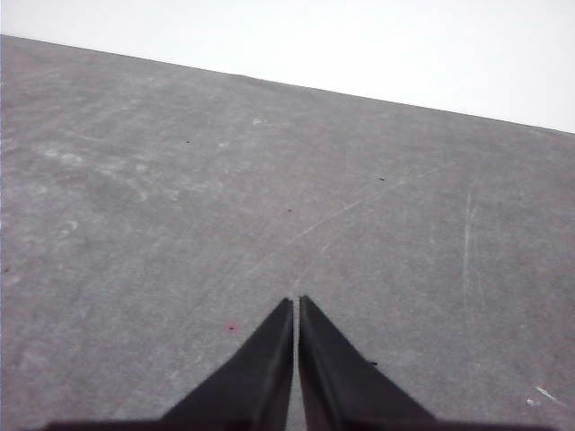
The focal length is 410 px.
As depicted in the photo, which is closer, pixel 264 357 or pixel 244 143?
pixel 264 357

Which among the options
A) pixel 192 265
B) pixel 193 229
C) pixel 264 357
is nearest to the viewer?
pixel 264 357

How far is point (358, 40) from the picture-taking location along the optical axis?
25.48 inches

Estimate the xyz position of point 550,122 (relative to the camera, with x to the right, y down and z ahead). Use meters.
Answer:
(0.408, -0.147, 0.653)

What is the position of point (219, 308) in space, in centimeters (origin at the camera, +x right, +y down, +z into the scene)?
(-5.0, 6.2, 26.8)

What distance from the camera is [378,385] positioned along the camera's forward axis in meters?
0.077

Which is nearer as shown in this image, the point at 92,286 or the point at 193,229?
the point at 92,286

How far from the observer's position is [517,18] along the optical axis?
0.588 m

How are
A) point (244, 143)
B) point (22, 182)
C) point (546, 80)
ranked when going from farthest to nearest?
point (546, 80), point (244, 143), point (22, 182)

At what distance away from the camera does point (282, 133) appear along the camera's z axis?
52.3cm

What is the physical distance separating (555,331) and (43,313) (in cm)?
33.9

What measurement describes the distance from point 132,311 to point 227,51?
1.815 feet

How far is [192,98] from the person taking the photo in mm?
589

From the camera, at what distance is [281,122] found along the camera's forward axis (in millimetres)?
553

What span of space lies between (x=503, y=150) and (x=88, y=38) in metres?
0.714

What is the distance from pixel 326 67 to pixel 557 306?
1.658 feet

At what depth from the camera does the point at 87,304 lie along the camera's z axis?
0.258 meters

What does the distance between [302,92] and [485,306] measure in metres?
0.475

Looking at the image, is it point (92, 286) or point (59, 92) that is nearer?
point (92, 286)

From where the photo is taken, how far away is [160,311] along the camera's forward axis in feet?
0.853

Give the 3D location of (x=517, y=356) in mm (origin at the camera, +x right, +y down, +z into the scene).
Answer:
(144, 92, 265)

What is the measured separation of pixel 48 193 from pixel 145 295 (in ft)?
0.517

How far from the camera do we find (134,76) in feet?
2.081
